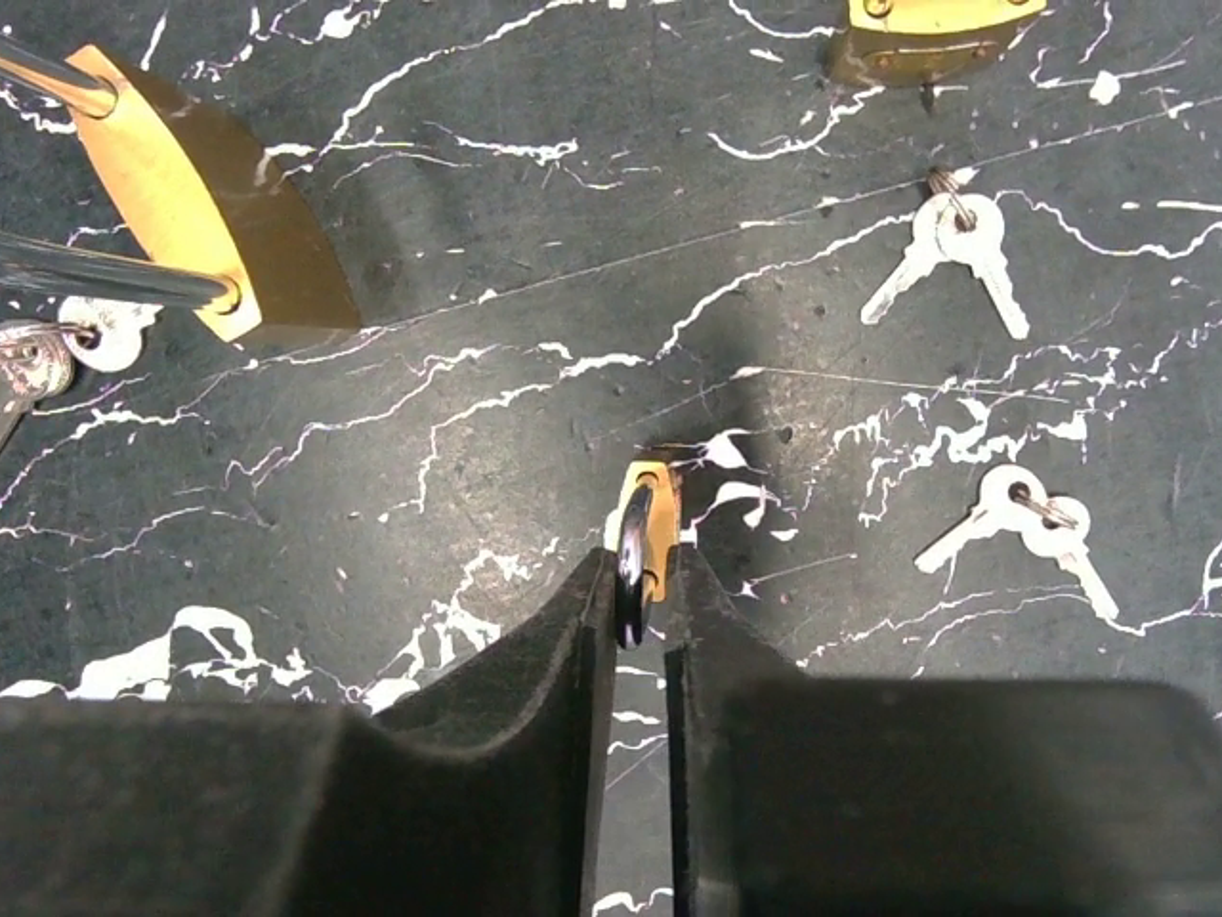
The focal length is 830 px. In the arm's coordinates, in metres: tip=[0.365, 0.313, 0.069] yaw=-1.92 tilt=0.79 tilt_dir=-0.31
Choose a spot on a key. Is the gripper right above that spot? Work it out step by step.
Key: pixel (921, 258)
Going straight down, the gripper lands at: (654, 523)
Gap right in the image ≈ 0.062 m
Gap up in the image ≈ 0.062 m
Image right, in the arm's axes = (cos(yaw), sin(yaw)) = (cos(-1.92), sin(-1.92)) = (-0.342, -0.940)
Image up, in the arm's axes = (-sin(yaw), cos(yaw)) = (0.940, -0.342)
Move = gap right * image right + gap up * image up = 0.062 * (-0.342, -0.940) + 0.062 * (0.940, -0.342) = (0.037, -0.079) m
New position = tip + move = (0.365, 0.313) + (0.037, -0.079) = (0.402, 0.234) m
Distance to move = sqrt(0.037^2 + (-0.079)^2) = 0.087 m
Lined up (within 0.02 m)? 0.087 >= 0.02, so no
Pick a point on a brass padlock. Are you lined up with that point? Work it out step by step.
Brass padlock: pixel (909, 42)
Going straight down, the gripper lands at: (654, 523)
Gap right in the image ≈ 0.052 m
Gap up in the image ≈ 0.100 m
Image right, in the arm's axes = (cos(yaw), sin(yaw)) = (cos(-1.92), sin(-1.92)) = (-0.342, -0.940)
Image up, in the arm's axes = (-sin(yaw), cos(yaw)) = (0.940, -0.342)
Move = gap right * image right + gap up * image up = 0.052 * (-0.342, -0.940) + 0.100 * (0.940, -0.342) = (0.076, -0.083) m
New position = tip + move = (0.365, 0.313) + (0.076, -0.083) = (0.441, 0.230) m
Distance to move = sqrt(0.076^2 + (-0.083)^2) = 0.113 m
Lined up (within 0.02 m)? 0.113 >= 0.02, so no
